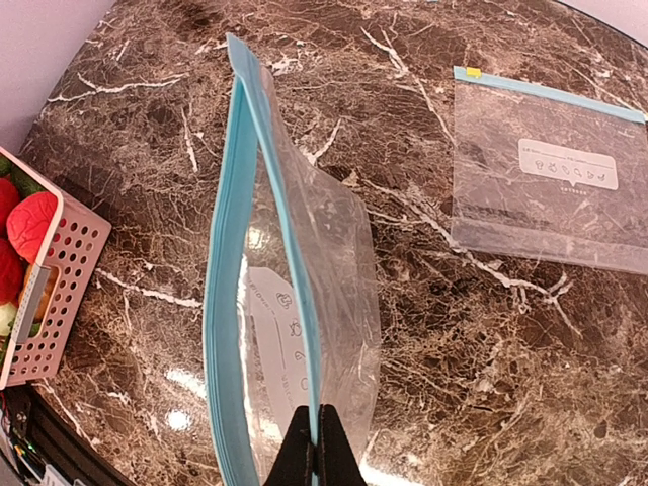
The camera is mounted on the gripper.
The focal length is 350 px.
distance camera the spot at (75, 436)
Give it in inches.
11.1 in
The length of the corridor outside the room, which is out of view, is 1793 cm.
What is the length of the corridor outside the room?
1793 cm
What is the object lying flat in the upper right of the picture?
A clear plastic zip-top bag
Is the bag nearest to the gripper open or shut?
The bag nearest to the gripper is open.
Of the spot at (278, 58) and the white label near (273, 334), which is a longer way from the camera?
the spot at (278, 58)
In this picture, how far from the camera is the spot at (502, 183)? Give it in inches.
10.3 in
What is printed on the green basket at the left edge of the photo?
The basket is pink, not green.
